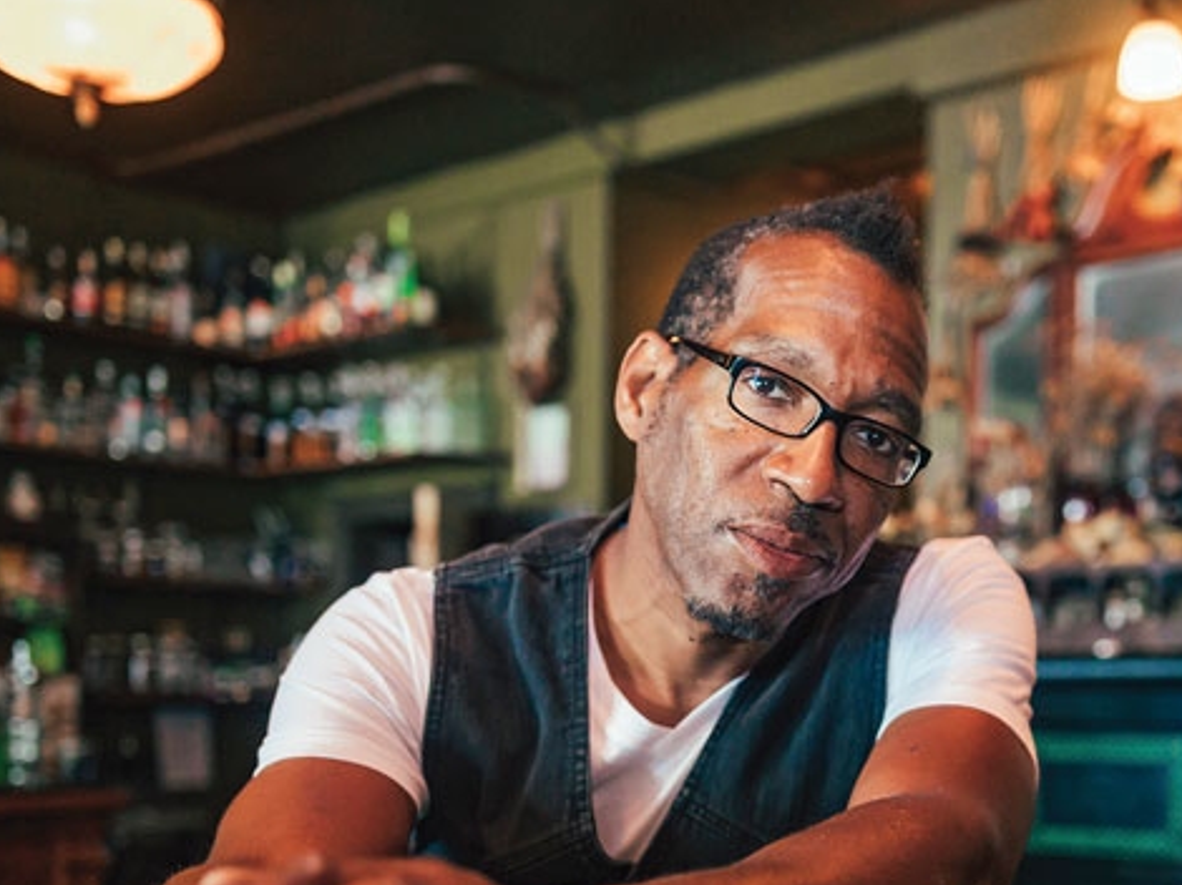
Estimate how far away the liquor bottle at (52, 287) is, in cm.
640.6
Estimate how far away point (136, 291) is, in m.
6.69
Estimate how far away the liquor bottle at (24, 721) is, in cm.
412.9
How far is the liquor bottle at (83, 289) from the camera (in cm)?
639.8
